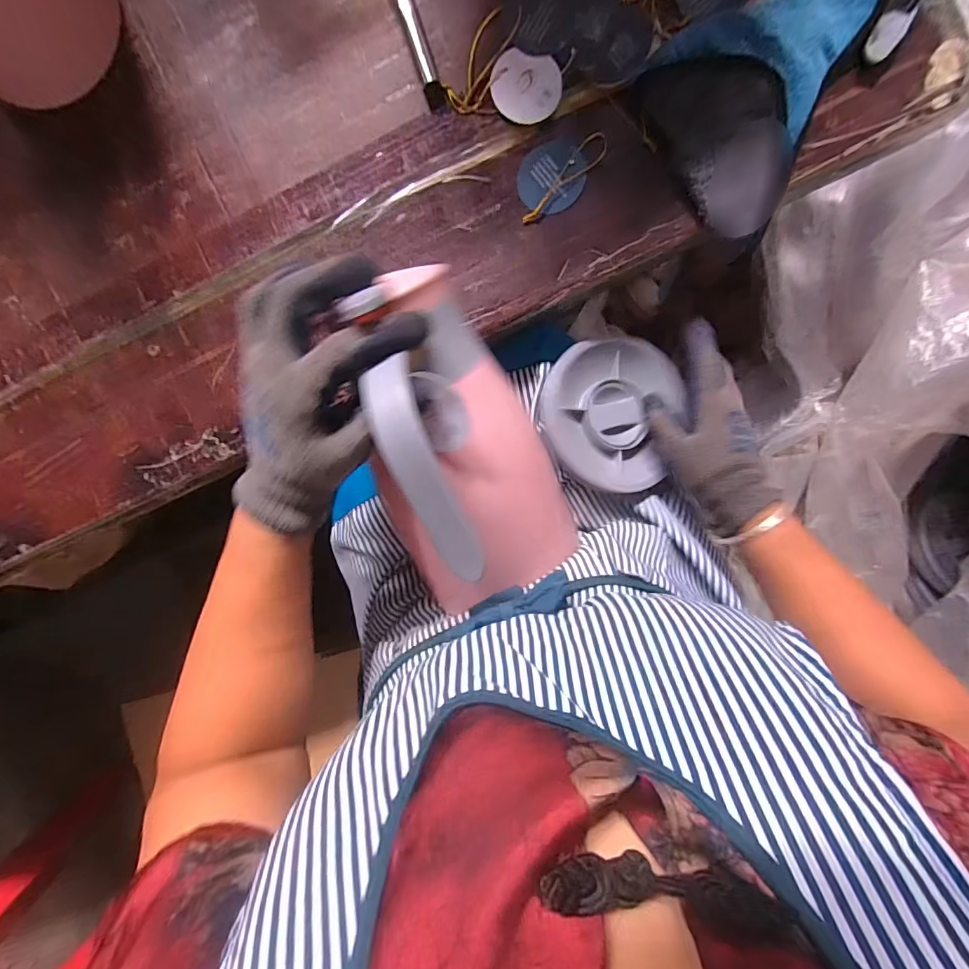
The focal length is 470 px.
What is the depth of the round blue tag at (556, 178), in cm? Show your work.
Endpoints: (552, 140), (552, 215)
Physical span ≈ 5.6 cm
Apparent span = 215 - 140 = 75 px
Depth = focal length * physical span / apparent span = 470 * 5.6 / 75 = 35.1 cm
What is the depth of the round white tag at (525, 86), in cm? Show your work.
Endpoints: (516, 47), (516, 124)
Physical span ≈ 5.7 cm
Apparent span = 124 - 47 = 77 px
Depth = focal length * physical span / apparent span = 470 * 5.7 / 77 = 34.8 cm
